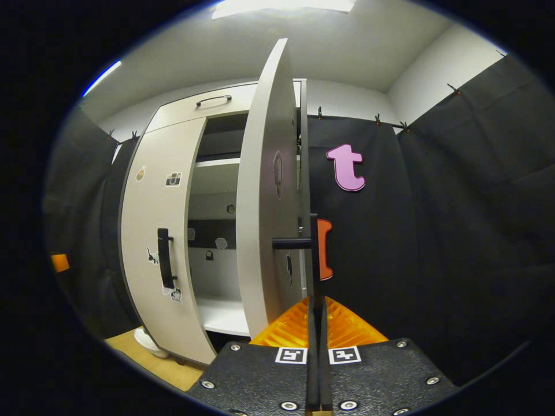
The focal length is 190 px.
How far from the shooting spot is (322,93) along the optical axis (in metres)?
1.465

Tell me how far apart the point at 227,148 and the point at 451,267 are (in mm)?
916

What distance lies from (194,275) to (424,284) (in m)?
0.912

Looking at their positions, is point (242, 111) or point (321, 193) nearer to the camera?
point (242, 111)

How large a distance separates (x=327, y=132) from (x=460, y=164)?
609 mm

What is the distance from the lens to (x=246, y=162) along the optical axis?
0.456ft

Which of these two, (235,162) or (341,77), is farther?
(341,77)

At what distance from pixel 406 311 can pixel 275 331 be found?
2.642 feet

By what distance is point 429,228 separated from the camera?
570 mm

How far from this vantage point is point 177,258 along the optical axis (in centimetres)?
26.3

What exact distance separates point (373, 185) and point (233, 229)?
0.589m

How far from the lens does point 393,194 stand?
68.0 centimetres

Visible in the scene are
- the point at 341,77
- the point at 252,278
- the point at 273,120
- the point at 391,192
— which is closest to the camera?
the point at 252,278

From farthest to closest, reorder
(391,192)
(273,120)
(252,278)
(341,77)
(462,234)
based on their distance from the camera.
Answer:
(341,77), (391,192), (462,234), (273,120), (252,278)

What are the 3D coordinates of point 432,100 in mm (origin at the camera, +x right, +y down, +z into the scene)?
(1117, -986, 794)

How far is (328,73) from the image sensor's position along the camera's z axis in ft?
4.547

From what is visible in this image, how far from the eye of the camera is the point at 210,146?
0.508 metres

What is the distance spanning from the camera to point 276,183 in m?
0.176

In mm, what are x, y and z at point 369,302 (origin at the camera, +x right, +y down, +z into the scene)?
(332, 417, 556)

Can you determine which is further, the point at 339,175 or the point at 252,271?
the point at 339,175

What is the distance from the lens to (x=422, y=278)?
543 millimetres

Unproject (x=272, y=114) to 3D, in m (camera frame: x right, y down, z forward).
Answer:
(-0.010, -0.110, 0.171)

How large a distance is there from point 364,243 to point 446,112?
777 mm
